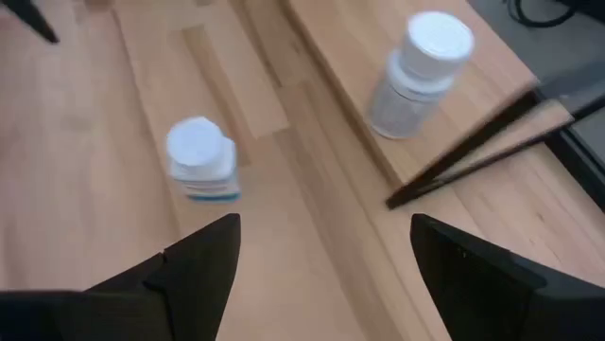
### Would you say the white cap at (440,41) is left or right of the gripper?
right

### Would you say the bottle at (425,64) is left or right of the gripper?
right

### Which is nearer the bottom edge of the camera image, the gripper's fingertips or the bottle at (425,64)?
the gripper's fingertips

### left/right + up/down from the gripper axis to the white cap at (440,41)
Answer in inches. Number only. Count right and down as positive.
(3.2, -2.6)

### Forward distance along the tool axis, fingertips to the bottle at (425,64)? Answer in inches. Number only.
4.7

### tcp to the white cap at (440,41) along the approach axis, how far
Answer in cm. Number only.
12.0

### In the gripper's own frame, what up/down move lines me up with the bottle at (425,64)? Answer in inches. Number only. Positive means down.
-2.0

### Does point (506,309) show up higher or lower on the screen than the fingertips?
lower

